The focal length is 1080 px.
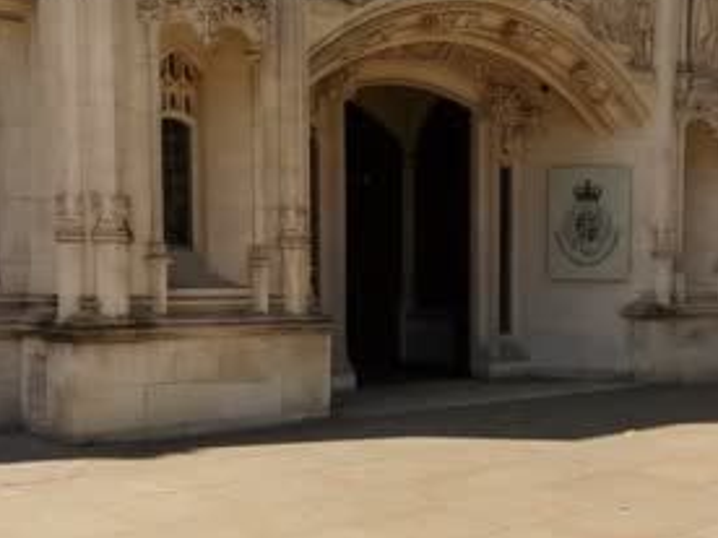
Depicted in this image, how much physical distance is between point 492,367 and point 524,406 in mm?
2919

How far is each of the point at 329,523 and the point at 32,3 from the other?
5.94 metres

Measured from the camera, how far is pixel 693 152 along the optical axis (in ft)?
50.5

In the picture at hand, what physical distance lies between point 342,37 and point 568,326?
546 centimetres

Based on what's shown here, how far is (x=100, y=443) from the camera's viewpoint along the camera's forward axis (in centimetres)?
958

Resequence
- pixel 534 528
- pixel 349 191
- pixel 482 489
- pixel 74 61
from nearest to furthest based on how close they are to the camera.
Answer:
1. pixel 534 528
2. pixel 482 489
3. pixel 74 61
4. pixel 349 191

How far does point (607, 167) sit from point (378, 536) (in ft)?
31.1

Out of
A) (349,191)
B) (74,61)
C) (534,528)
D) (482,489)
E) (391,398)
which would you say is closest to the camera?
(534,528)

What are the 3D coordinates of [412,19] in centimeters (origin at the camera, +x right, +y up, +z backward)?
(61, 277, -1218)

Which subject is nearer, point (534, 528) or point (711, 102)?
point (534, 528)

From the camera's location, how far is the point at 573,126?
14.8 m

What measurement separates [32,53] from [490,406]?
570 centimetres

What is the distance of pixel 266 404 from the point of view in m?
10.6

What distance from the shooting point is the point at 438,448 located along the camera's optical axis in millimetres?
9117

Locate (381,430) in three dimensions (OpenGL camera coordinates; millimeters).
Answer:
(214, -1517, -10189)

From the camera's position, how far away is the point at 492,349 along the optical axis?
14927mm

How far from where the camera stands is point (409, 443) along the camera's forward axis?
30.9 feet

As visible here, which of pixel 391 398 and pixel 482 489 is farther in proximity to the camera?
pixel 391 398

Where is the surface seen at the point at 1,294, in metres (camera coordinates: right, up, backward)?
(-3.14, -0.25, -10.27)

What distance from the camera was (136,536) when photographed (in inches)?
249

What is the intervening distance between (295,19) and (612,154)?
552 cm

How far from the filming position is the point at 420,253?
1670 centimetres

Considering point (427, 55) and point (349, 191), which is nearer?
point (427, 55)
